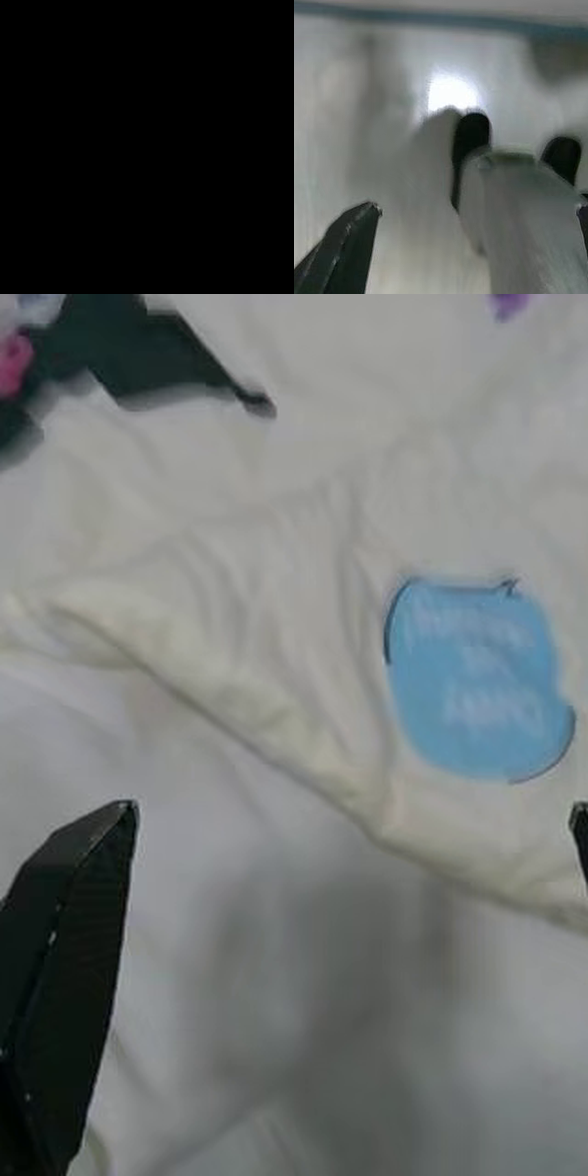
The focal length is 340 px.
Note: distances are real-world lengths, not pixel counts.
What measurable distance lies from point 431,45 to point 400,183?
249 millimetres

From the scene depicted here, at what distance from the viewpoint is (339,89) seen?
591mm

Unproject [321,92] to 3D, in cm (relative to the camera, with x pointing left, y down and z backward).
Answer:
(20.3, -9.2, -59.0)

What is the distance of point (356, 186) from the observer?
2.038 ft

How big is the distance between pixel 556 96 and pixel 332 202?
17.54 inches

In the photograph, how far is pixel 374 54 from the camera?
583 millimetres

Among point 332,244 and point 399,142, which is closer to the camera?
point 332,244

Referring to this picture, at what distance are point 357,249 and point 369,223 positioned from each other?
1.3cm

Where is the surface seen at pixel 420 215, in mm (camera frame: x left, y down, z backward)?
(38, 128, -637)

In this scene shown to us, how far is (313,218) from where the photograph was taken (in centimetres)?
62.8

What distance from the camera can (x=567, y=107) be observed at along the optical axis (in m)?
0.611

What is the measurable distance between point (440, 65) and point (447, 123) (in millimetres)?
101

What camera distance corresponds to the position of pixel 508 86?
60.1 cm

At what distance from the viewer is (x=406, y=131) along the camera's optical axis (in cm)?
61.1

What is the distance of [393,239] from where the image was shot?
0.640 meters

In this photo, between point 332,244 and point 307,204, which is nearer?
point 332,244

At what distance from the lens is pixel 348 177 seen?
0.618m

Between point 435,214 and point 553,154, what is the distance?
0.243m

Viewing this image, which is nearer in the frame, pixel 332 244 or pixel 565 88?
pixel 332 244

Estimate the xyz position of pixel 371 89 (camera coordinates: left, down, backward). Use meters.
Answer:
(0.119, -0.098, -0.594)

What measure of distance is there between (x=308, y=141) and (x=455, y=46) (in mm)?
301
